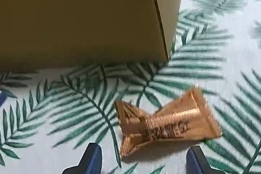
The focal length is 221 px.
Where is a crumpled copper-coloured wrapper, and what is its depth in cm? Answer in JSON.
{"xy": [166, 122], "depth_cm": 13.0}
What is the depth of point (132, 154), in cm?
14.1
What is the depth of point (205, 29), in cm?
22.2
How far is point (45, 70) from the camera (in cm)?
23.8
